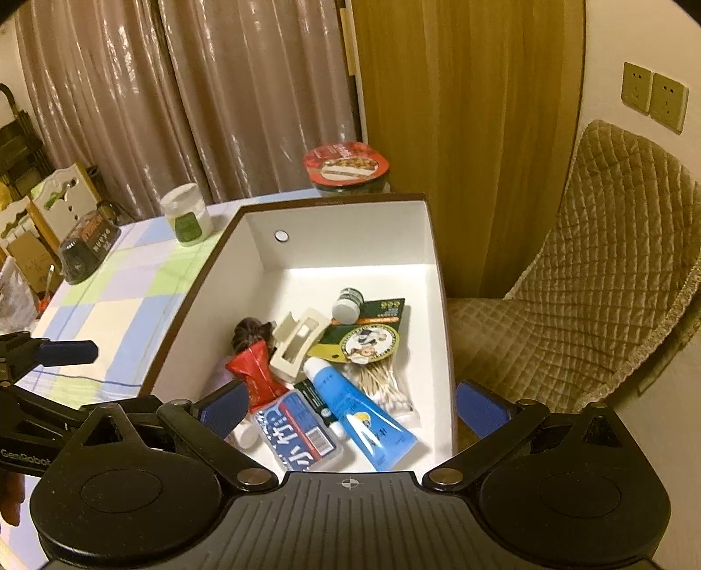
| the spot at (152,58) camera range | 95.6 centimeters |
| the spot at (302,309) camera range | 42.5 centimeters |
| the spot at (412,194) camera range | 37.8 centimeters |
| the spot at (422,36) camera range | 44.6 centimeters |
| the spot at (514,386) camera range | 63.8 centimeters |
